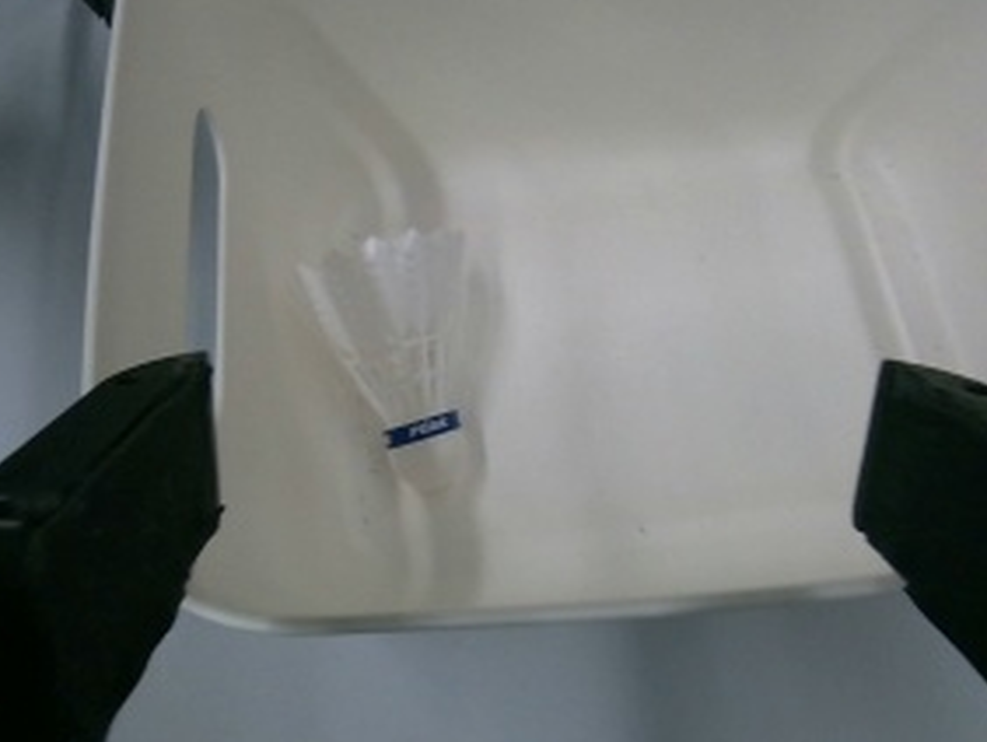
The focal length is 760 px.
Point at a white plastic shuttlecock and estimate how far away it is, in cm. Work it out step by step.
Pixel: (383, 288)
Opposite edges: (380, 241), (394, 468)
Span in the image = sqrt((394 - 380)**2 + (468 - 241)**2) = 227 px
Physical span ~ 7.7 cm
Depth = focal length * physical span / span in the image = 760 * 7.7 / 227 = 25.8 cm
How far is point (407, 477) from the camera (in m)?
0.258
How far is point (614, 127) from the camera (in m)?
0.294
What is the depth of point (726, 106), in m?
0.290
